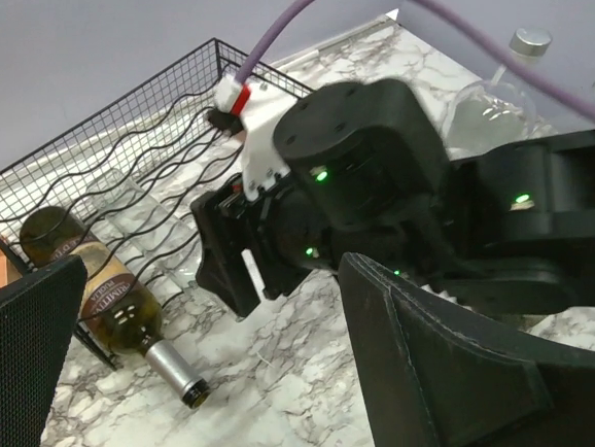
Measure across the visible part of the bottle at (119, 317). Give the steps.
True span ≈ 7.1 cm
Edge pixels: (95, 338), (151, 292)
Span in pixels = √((151 − 95)² + (338 − 292)²) = 72 px
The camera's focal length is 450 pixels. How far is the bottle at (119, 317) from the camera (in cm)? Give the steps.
Depth = focal length × true span ÷ span in pixels = 450 × 7.1 ÷ 72 = 44.4 cm
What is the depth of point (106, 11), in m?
0.58
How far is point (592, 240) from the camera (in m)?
0.19
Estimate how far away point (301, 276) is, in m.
0.35
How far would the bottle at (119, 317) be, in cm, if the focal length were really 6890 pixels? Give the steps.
Depth = focal length × true span ÷ span in pixels = 6890 × 7.1 ÷ 72 = 679.4 cm
